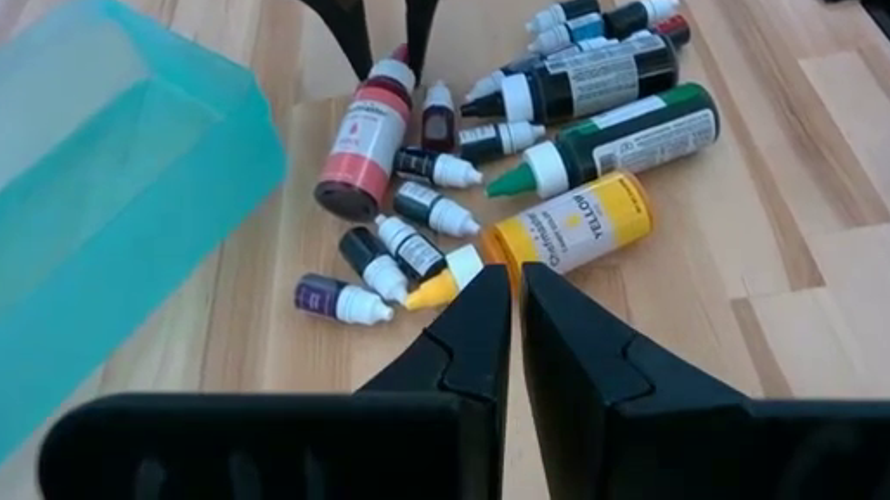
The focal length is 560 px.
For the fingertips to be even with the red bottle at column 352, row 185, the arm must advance 17.1 centimetres.
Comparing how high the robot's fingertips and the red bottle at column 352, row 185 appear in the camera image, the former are lower.
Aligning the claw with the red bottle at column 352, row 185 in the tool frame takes 6.8 centimetres left and 3.8 centimetres down.
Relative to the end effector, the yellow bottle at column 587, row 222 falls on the right.
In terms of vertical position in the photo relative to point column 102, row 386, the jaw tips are further up.
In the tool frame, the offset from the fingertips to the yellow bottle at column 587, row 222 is 4.4 centimetres right, 4.3 centimetres down and 13.6 centimetres forward.
